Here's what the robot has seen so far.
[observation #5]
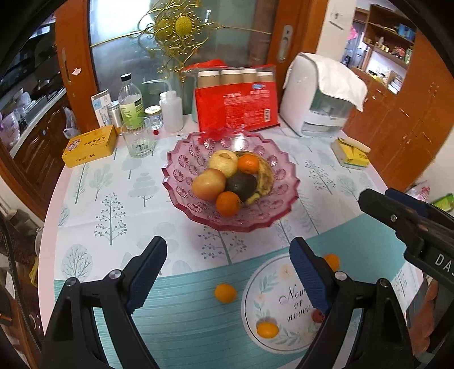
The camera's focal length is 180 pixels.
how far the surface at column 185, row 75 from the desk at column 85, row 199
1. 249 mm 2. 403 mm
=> 2. 403 mm
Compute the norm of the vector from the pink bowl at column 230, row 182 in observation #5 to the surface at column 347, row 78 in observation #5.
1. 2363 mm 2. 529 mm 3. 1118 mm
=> 2. 529 mm
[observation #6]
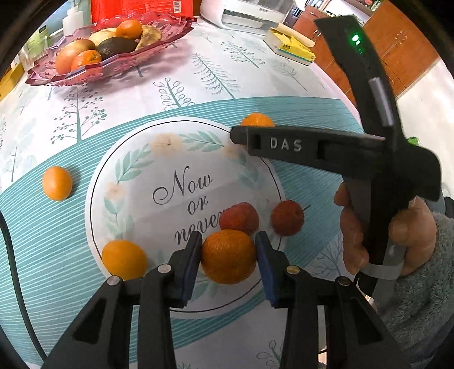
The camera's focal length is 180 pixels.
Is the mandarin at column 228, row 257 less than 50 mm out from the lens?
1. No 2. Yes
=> 1. No
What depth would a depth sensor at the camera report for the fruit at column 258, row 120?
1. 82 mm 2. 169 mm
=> 2. 169 mm
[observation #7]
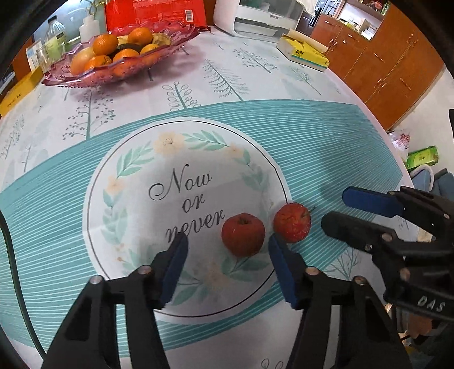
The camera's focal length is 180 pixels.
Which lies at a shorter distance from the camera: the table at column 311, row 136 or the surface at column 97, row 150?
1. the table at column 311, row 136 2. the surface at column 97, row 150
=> 2. the surface at column 97, row 150
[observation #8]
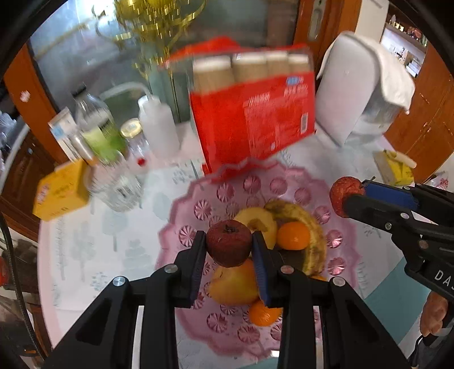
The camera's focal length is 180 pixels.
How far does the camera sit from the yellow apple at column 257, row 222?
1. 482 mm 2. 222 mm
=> 2. 222 mm
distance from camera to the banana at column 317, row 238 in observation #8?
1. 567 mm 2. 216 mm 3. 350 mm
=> 2. 216 mm
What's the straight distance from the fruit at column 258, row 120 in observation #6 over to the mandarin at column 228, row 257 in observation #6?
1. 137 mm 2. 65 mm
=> 1. 137 mm
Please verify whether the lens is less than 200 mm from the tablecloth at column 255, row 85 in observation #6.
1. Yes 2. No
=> 2. No
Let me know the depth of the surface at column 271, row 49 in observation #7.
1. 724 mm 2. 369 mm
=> 2. 369 mm
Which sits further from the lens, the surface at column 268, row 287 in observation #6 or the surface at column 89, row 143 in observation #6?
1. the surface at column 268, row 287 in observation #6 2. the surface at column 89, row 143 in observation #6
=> 2. the surface at column 89, row 143 in observation #6
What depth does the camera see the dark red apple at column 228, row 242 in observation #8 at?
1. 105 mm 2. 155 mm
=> 1. 105 mm
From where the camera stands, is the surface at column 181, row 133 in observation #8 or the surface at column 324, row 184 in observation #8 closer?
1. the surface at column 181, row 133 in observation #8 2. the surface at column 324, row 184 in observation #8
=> 2. the surface at column 324, row 184 in observation #8
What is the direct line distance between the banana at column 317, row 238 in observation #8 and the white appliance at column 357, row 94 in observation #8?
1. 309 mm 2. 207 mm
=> 1. 309 mm
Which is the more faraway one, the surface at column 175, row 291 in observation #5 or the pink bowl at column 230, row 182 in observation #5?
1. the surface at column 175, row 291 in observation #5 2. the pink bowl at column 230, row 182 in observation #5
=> 2. the pink bowl at column 230, row 182 in observation #5
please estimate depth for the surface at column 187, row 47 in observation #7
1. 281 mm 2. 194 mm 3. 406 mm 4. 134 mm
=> 1. 281 mm
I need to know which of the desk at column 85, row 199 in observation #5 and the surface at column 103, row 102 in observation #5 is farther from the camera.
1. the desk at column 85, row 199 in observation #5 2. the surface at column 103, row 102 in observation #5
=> 2. the surface at column 103, row 102 in observation #5
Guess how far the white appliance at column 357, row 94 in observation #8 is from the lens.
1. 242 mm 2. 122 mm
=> 1. 242 mm
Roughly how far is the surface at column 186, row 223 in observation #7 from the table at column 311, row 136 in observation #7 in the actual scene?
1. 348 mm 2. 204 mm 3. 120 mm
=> 2. 204 mm
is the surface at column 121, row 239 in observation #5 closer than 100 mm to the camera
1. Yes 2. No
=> 2. No
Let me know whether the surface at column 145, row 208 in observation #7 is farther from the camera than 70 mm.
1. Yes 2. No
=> 1. Yes
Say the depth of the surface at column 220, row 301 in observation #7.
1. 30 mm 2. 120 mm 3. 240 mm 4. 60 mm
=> 2. 120 mm
